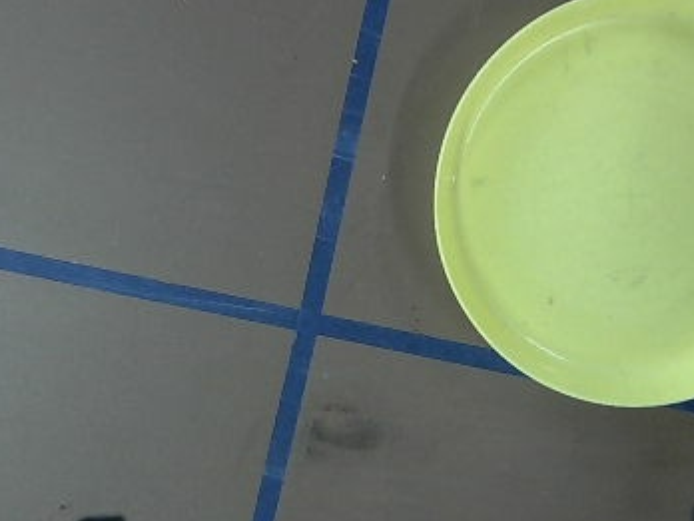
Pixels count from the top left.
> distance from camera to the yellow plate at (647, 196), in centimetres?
41.5 centimetres.
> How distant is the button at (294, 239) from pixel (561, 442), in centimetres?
Not found.
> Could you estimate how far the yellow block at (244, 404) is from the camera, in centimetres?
Not in frame.
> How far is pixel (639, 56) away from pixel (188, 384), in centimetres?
25.0 centimetres.
